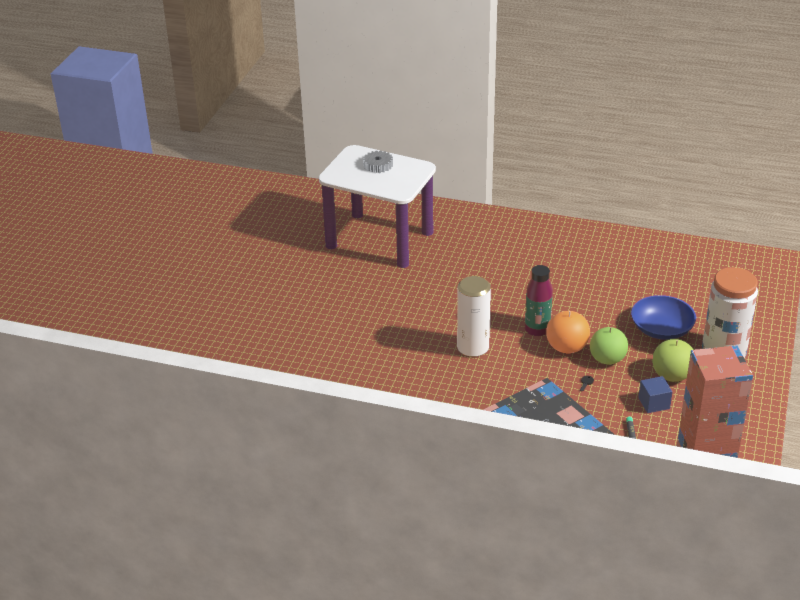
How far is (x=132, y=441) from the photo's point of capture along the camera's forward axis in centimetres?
150.8

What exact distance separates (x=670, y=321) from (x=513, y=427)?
1018 millimetres

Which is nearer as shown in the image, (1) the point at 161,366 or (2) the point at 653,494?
(2) the point at 653,494

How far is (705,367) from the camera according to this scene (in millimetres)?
1878

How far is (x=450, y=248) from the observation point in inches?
97.10

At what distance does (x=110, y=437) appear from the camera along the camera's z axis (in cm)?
151.5

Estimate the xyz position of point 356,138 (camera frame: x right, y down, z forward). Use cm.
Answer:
(-11.6, -43.2, 359.0)

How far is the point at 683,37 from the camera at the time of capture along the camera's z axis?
15.198 ft

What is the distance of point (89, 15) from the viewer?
4857 millimetres

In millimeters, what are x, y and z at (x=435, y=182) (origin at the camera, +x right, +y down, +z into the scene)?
(95, -315, 3601)

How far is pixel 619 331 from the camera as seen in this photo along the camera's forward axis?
7.170ft

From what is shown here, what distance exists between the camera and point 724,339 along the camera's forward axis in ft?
7.086

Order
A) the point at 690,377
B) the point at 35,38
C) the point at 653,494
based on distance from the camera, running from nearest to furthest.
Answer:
the point at 653,494
the point at 690,377
the point at 35,38

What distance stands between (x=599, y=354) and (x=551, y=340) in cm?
8.3

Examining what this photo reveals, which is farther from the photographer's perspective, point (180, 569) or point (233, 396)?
point (180, 569)

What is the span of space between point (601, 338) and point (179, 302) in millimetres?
738

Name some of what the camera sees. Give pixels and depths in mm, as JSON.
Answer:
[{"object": "box", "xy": [715, 401], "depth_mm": 1885}, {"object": "jar", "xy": [730, 309], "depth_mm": 2121}]

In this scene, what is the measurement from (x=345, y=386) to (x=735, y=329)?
3.173ft
